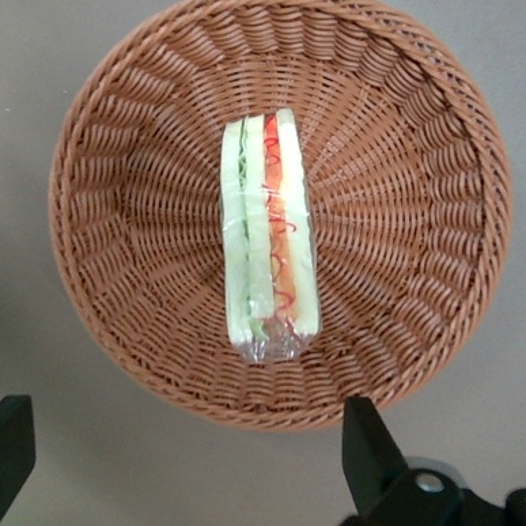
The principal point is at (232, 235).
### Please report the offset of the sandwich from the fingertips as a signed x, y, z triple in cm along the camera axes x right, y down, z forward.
(3.2, -5.4, 13.2)

